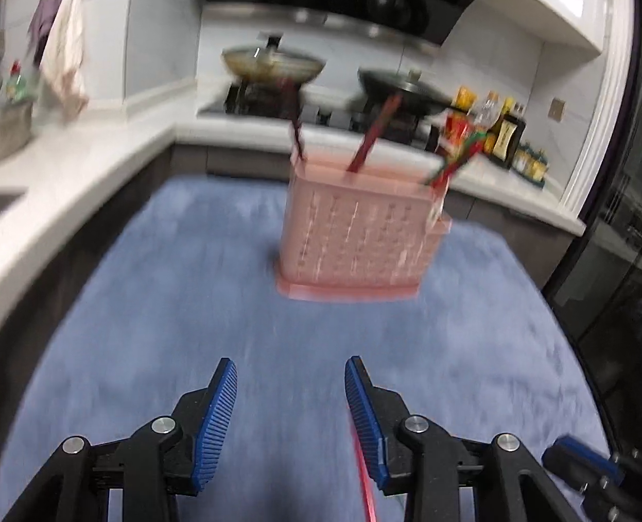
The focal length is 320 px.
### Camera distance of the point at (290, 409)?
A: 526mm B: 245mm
B

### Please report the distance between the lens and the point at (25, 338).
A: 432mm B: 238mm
B

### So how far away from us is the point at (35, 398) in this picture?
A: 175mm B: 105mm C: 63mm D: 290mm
A

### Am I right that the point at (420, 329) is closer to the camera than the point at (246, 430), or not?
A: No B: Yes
A

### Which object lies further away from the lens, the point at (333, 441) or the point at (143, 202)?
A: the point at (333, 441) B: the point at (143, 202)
B

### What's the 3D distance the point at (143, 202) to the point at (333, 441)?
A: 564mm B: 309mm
A

